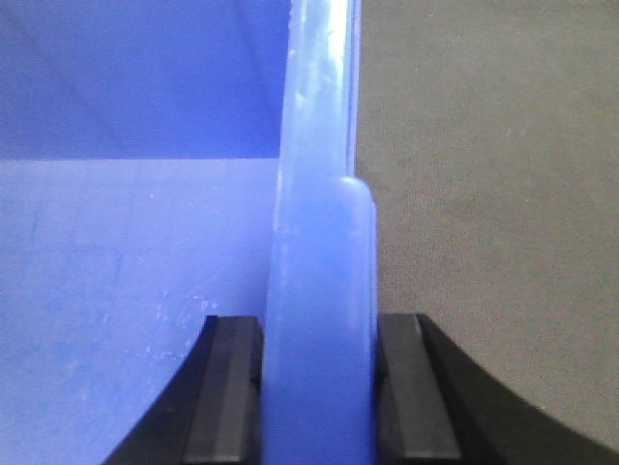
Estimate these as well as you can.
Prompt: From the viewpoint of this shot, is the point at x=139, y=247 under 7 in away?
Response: no

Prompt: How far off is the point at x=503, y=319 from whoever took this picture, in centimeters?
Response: 44.4

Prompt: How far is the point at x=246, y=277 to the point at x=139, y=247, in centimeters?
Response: 7.1

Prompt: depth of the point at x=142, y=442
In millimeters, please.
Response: 72

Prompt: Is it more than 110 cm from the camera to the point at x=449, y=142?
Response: no

